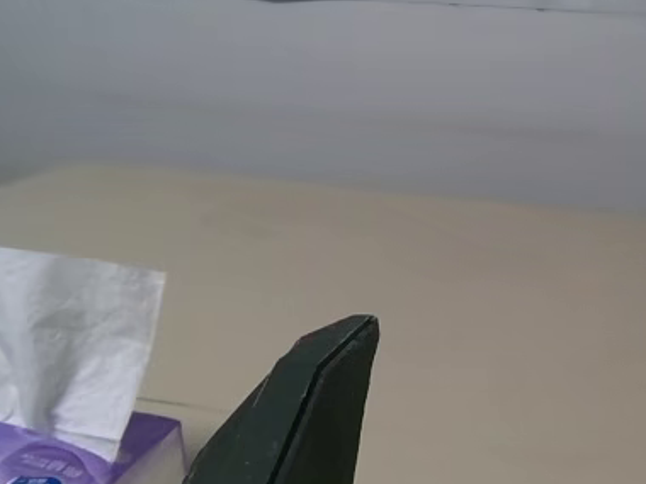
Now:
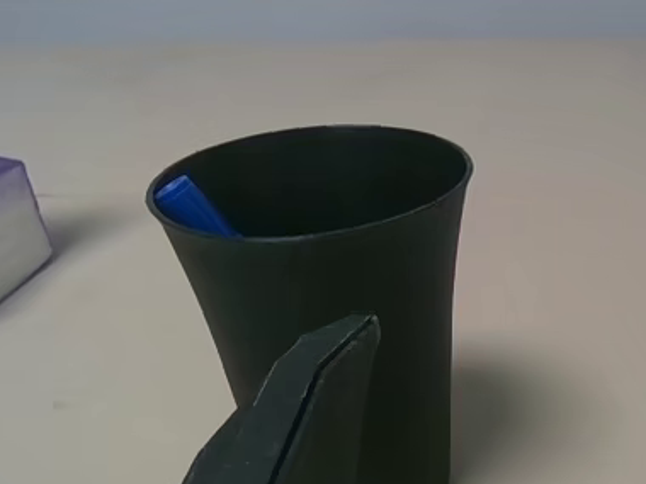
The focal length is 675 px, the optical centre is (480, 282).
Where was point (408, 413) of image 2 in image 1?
out of view
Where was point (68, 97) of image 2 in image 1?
[199, 253]
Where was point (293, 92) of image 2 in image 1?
[407, 274]
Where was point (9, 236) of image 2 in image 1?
out of view
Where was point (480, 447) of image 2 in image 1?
out of view
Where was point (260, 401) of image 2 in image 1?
on the gripper
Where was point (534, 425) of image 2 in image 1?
out of view
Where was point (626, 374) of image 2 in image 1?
out of view
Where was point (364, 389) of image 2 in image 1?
on the gripper
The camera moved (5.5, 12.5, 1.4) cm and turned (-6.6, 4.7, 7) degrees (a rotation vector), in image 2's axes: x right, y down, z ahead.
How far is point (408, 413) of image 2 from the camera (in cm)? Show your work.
Same point in image 1: out of view, so can't triangulate
Depth by eye ≈ 19.0 cm
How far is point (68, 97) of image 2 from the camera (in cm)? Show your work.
Same point in image 1: (199, 253)
Lens distortion: small
With the camera's turn undone = (199, 253) rotated by (6.6, -4.7, -7) degrees = (122, 212)
Parallax in y = 212 - 97 = 115 px
Pixels from centre = 212 - 282 = -70 px
Depth = (focal length * move down - pixels from centre * move ahead) / parallax = (675 * 12.5 - (-70) * 1.4) / 115 = (8437.5 - (-98)) / 115 = 8535.5 / 115 = 74.2 cm
